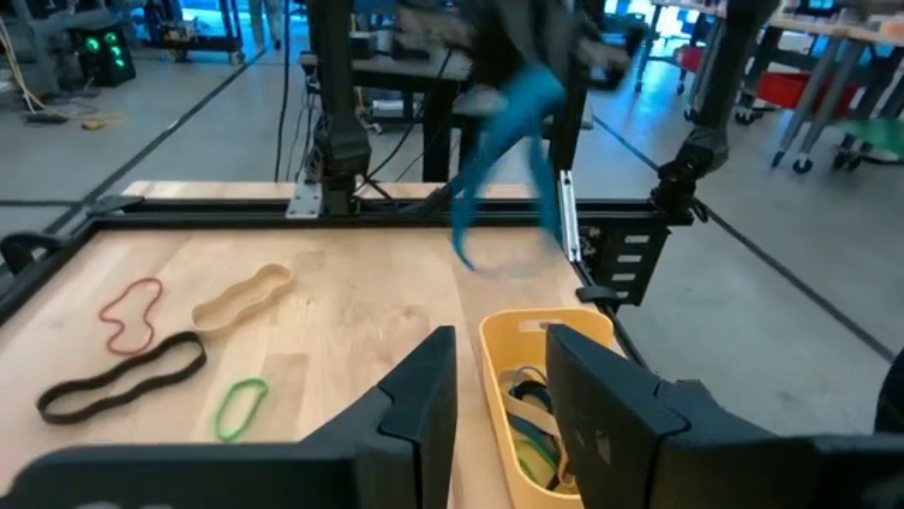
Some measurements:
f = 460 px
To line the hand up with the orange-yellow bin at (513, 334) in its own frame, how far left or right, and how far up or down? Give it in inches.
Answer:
Go 2.0in to the right and 7.4in down.
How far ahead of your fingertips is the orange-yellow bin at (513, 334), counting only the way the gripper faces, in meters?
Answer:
0.337m or so.
